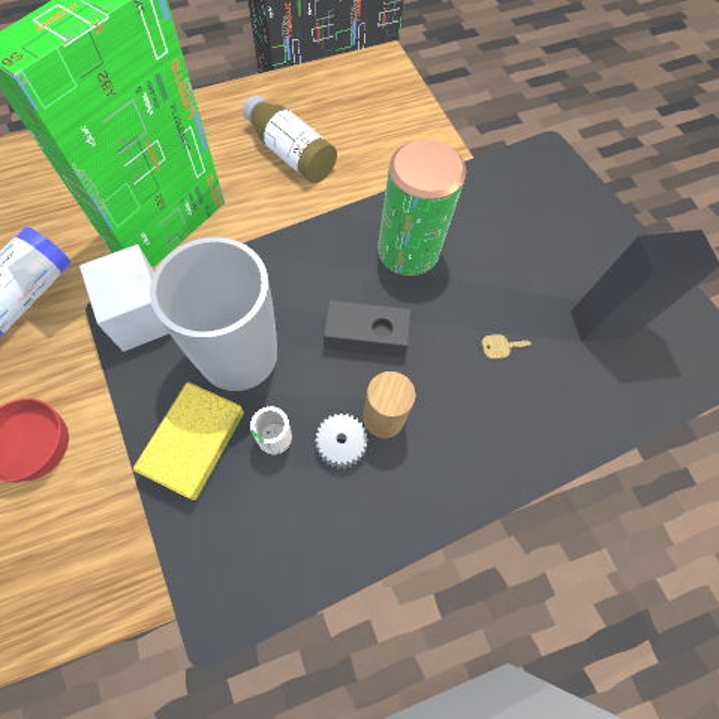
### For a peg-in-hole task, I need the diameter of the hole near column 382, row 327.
Around 20 mm.

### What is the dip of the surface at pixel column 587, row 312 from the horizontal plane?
Around 90°.

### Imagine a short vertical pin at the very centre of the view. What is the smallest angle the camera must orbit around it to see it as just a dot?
Around 24°.

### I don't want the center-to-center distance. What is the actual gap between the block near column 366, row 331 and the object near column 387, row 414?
Around 44 mm.

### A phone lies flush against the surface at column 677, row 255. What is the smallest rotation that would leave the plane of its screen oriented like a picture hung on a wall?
Around 90°.

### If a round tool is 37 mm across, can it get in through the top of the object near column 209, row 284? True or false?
True.

